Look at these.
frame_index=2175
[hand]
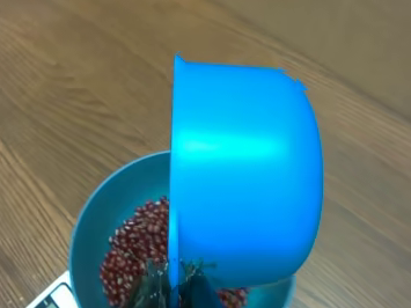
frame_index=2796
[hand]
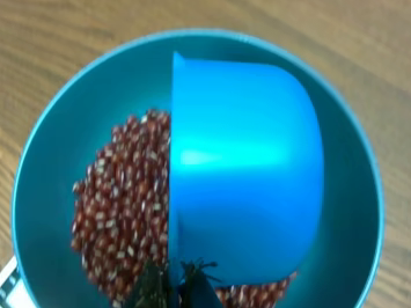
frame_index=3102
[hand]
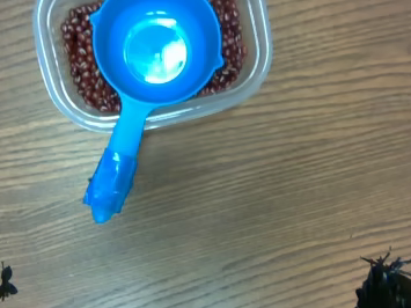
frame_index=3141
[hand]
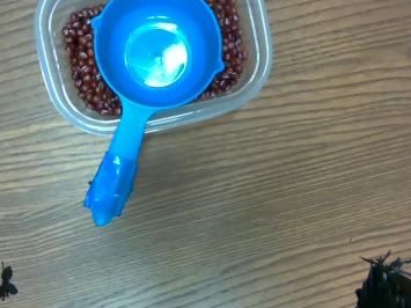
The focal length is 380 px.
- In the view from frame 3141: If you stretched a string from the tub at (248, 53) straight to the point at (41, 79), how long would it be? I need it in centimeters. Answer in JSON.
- {"value_cm": 17.7}
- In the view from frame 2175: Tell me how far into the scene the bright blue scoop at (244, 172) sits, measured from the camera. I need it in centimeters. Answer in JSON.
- {"value_cm": 10.5}
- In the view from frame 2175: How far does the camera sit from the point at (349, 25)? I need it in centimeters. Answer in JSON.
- {"value_cm": 46.0}
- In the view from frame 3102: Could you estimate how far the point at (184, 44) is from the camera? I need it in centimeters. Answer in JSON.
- {"value_cm": 29.2}
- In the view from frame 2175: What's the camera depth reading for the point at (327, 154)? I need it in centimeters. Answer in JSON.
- {"value_cm": 44.9}
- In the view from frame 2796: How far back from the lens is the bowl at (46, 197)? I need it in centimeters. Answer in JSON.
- {"value_cm": 19.0}
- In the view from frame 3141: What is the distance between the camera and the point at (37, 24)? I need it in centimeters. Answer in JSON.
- {"value_cm": 23.9}
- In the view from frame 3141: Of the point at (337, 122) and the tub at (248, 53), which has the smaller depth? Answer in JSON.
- {"value": "tub at (248, 53)"}
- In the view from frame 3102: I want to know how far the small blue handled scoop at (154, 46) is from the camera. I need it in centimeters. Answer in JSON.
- {"value_cm": 29.1}
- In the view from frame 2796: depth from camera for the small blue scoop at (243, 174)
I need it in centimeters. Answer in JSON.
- {"value_cm": 10.6}
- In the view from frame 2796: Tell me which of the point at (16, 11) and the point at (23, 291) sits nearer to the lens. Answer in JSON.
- {"value": "point at (23, 291)"}
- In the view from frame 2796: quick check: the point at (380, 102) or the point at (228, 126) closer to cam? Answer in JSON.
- {"value": "point at (228, 126)"}
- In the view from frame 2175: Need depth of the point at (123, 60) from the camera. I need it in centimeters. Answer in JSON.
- {"value_cm": 51.4}
